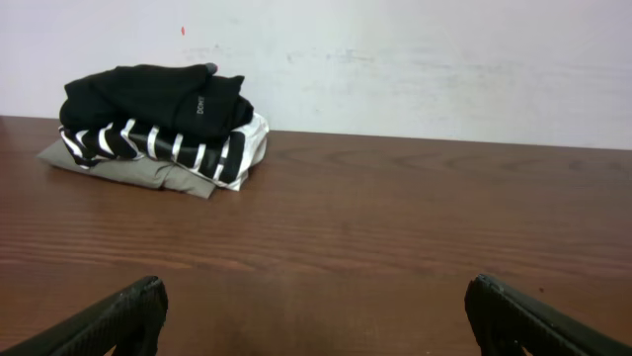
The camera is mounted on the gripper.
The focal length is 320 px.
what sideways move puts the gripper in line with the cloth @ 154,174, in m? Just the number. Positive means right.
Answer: -0.205
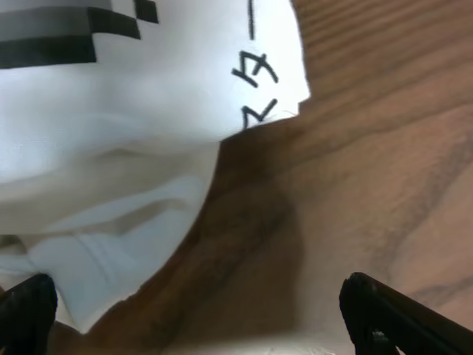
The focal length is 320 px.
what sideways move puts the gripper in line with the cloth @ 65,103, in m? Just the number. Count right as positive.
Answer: -0.030
